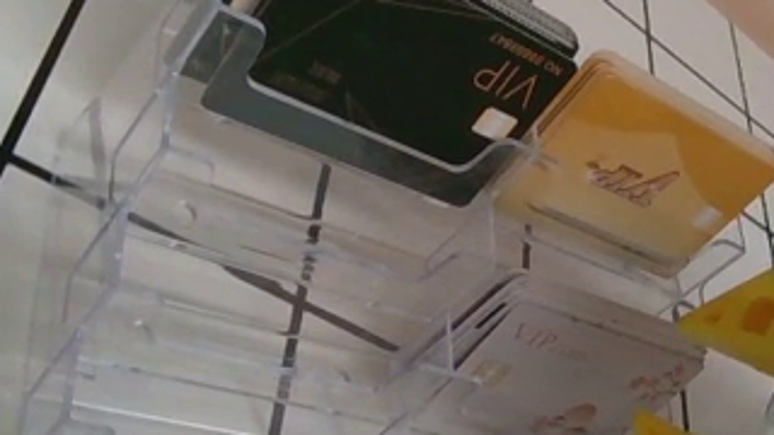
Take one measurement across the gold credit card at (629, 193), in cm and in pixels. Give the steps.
True size ~ 5.5 cm
Endpoints: (597, 249), (686, 97)
Apparent size = sqrt((686 - 597)**2 + (249 - 97)**2) = 176 px
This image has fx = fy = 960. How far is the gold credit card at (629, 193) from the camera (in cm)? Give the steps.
Distance from the camera = focal length * true size / apparent size = 960 * 5.5 / 176 = 30.0 cm
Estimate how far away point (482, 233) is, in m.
0.28
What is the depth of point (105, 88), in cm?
29.9
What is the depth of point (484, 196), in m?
0.27
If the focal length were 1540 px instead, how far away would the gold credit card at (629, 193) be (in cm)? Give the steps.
Distance from the camera = focal length * true size / apparent size = 1540 * 5.5 / 176 = 48.1 cm
